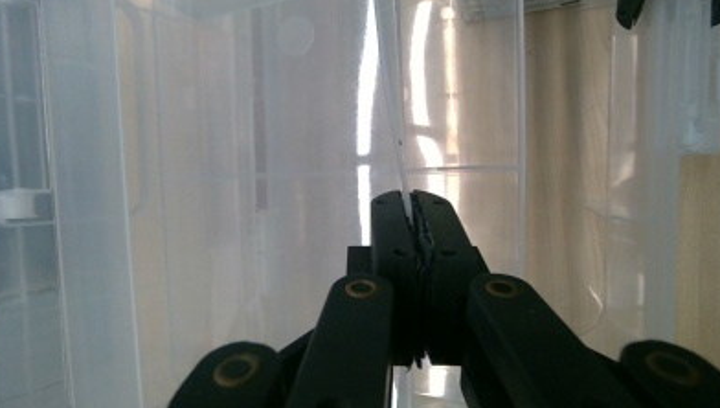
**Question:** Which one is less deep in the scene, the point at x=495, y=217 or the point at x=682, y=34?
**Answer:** It's the point at x=682, y=34.

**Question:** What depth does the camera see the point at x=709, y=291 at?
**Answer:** It's about 229 millimetres away.

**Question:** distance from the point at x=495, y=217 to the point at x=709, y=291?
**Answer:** Best guess: 128 millimetres.

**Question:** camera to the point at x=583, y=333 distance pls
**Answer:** It's roughly 259 millimetres from the lens.

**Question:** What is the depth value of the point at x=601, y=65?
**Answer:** Looks like 242 millimetres.

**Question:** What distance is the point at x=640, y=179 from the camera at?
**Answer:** Around 231 millimetres.

